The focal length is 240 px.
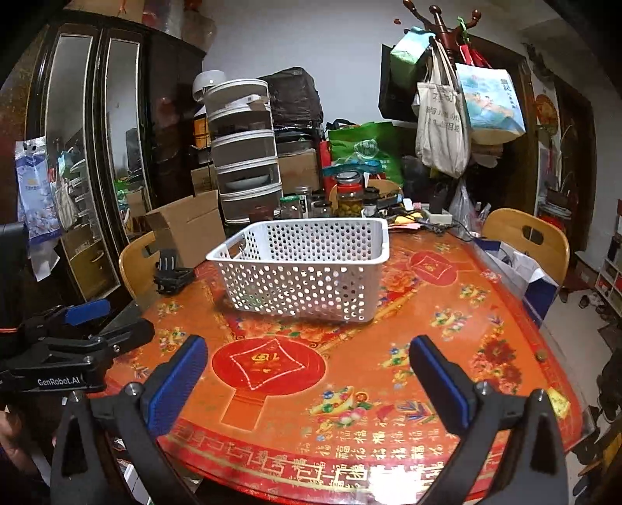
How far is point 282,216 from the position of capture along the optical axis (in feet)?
2.319

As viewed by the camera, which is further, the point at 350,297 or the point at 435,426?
the point at 350,297

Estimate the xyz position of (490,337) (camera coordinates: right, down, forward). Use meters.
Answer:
(0.297, 0.115, 0.292)

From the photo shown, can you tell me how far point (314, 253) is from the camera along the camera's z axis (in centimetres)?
55.4

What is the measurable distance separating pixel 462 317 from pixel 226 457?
16.44 inches

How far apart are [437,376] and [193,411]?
0.312 meters

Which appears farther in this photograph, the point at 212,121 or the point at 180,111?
the point at 180,111

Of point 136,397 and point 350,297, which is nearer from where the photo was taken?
point 136,397

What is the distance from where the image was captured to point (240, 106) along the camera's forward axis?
0.635 meters

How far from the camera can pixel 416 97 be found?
2.423 ft

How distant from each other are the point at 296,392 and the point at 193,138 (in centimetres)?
150.0

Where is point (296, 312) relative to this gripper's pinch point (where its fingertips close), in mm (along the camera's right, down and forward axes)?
(-20, 41, 267)

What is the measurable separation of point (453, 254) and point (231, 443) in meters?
0.642

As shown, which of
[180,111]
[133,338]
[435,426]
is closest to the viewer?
[133,338]

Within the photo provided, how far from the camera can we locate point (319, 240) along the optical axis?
534 millimetres

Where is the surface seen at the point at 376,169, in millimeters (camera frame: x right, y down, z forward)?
(359, -513, 1146)

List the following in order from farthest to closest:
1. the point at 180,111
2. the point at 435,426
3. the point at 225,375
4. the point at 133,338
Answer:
the point at 180,111, the point at 225,375, the point at 435,426, the point at 133,338

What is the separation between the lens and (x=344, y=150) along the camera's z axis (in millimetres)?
1193

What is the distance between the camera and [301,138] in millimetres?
1075

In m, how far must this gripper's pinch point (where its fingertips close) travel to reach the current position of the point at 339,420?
0.183

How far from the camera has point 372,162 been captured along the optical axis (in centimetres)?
113.7

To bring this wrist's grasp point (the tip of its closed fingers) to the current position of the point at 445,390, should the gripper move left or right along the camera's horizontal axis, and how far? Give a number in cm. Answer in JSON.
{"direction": "right", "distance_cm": 5.2}

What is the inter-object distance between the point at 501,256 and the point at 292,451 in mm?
807

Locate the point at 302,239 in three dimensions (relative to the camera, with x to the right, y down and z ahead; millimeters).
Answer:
(-12, -64, 546)

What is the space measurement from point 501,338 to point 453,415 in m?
0.350

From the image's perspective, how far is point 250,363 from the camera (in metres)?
0.335

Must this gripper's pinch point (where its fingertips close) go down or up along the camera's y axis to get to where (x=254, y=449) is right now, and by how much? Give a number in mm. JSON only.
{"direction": "down", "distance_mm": 172}
